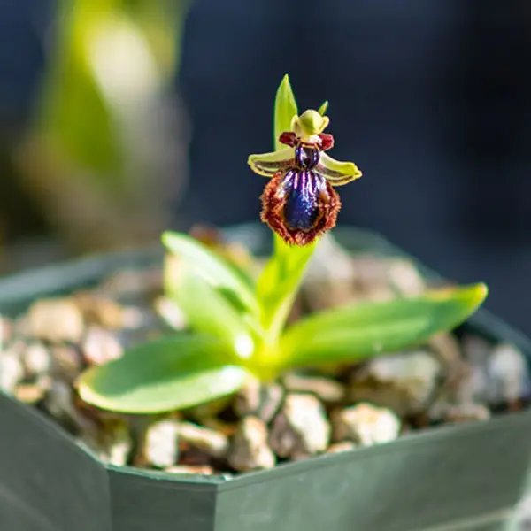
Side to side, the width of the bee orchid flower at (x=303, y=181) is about 0.014m.
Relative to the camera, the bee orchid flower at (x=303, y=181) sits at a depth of 0.208m.
